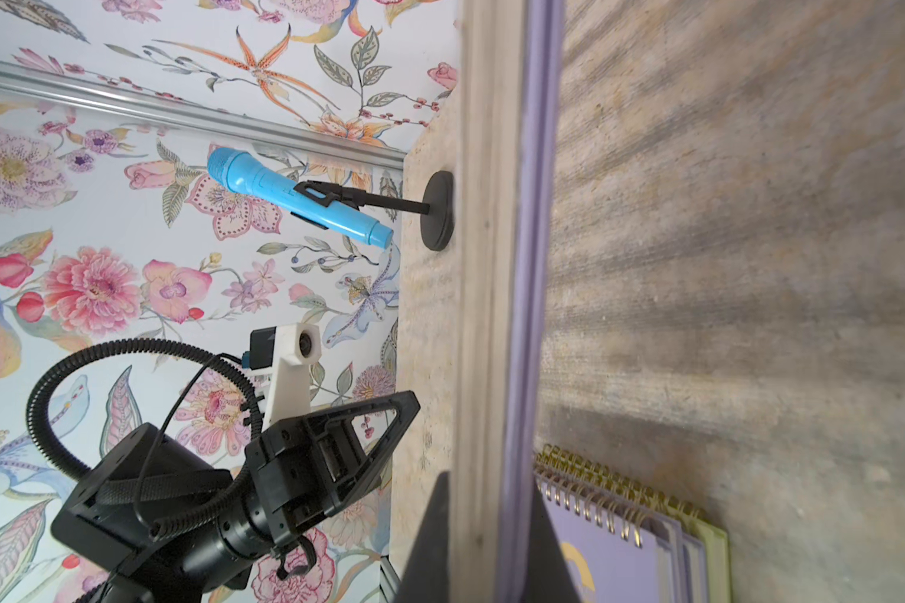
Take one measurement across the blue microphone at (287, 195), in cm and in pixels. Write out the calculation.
Actual size ~ 23.3 cm
Edge pixels: (209, 156), (388, 246)
Size in the image = sqrt((388 - 209)**2 + (246 - 156)**2) = 200 px
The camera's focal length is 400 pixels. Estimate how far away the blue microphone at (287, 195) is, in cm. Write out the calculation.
Distance = focal length * actual size / size in the image = 400 * 23.3 / 200 = 46.6 cm
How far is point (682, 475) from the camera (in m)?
0.227
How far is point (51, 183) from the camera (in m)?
0.617
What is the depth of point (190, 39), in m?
0.547
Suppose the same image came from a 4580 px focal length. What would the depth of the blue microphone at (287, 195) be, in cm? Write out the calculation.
Distance = focal length * actual size / size in the image = 4580 * 23.3 / 200 = 533.6 cm
